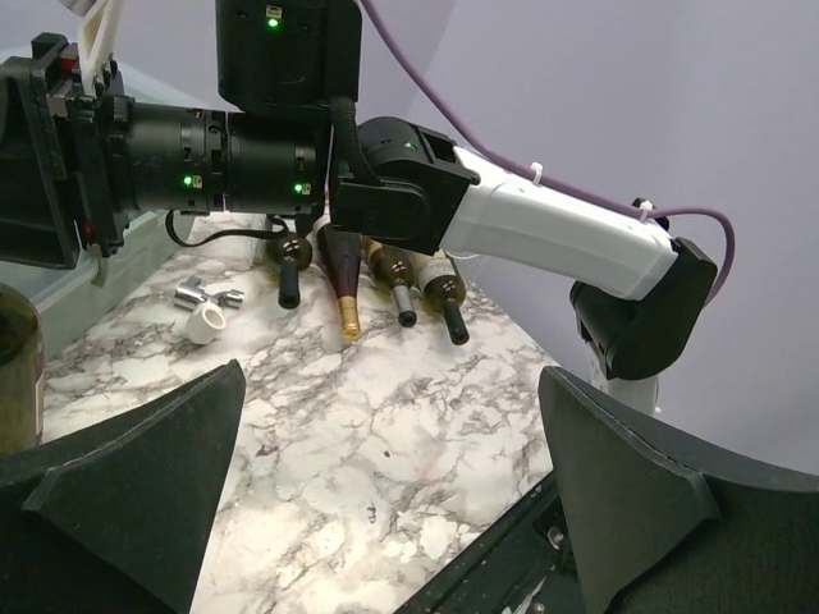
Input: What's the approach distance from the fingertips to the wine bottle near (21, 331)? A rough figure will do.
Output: Approximately 0.12m.
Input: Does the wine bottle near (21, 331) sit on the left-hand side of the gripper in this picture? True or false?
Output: True.
